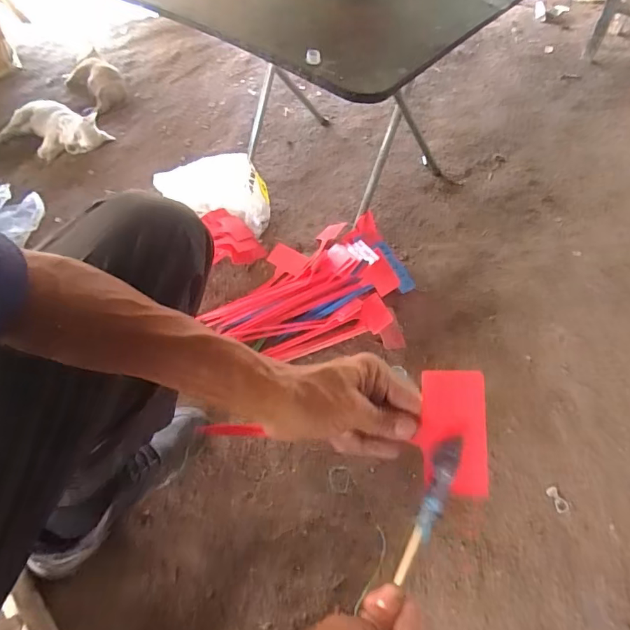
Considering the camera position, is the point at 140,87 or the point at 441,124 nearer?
the point at 441,124

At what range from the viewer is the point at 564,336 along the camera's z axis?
86.6 cm

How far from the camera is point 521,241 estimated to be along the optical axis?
3.307ft

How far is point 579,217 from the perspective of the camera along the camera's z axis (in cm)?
104.3

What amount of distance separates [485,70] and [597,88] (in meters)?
0.35

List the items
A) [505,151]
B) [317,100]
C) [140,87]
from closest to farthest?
[505,151], [317,100], [140,87]

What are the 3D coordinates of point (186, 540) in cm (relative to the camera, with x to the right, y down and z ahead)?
(-17.4, 30.8, 68.2)

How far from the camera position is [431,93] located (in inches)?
53.69

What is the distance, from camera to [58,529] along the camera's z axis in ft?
2.06

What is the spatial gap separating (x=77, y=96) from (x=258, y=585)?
150.3 cm

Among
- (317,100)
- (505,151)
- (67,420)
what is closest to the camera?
(67,420)

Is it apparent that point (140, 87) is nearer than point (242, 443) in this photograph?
No

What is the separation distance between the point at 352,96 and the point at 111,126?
3.440ft

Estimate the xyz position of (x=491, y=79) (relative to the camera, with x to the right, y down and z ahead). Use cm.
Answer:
(57.7, -77.1, 136.5)

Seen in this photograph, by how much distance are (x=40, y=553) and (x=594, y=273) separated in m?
1.07

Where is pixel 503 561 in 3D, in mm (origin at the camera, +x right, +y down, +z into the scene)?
(276, 350, 677)

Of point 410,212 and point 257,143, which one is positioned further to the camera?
point 257,143

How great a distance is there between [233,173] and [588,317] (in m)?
0.81

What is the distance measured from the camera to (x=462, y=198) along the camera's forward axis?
1084mm

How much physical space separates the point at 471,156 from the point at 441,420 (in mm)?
1029

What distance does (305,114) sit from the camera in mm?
1303

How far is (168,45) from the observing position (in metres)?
1.60

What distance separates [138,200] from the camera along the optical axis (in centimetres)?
43.1
